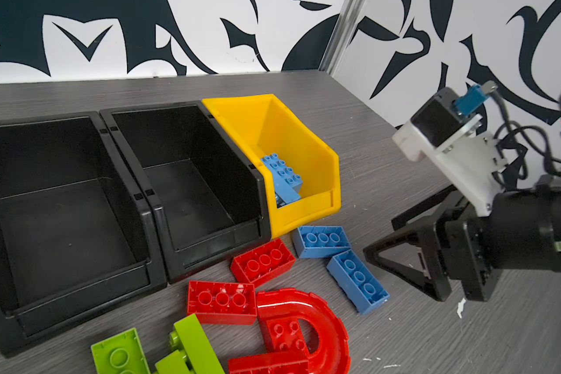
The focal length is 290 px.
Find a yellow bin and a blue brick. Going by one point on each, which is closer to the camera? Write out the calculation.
Yellow bin: at (258, 122), depth ≈ 44.0 cm
Blue brick: at (361, 286), depth ≈ 33.4 cm
Comparison: 33.4 < 44.0
Closer to the camera: blue brick
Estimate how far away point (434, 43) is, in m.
0.617
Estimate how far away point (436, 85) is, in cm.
63.4
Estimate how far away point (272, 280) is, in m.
0.333
